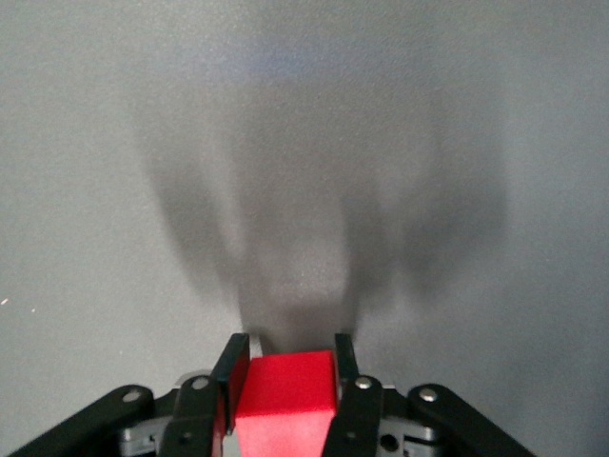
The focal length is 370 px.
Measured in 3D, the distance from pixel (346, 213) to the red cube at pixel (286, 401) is 7.2 centimeters.
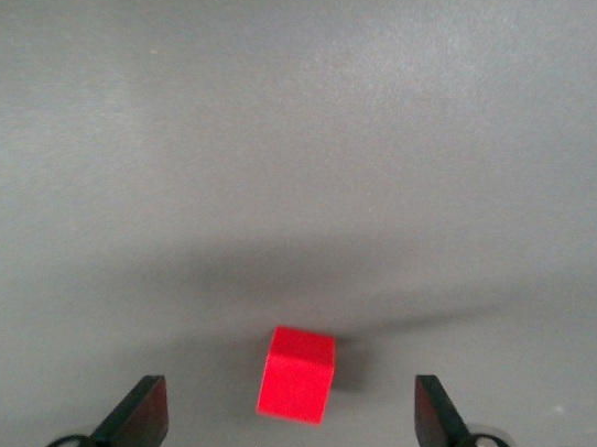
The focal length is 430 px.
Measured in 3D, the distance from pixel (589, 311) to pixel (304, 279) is 16.3 centimeters.
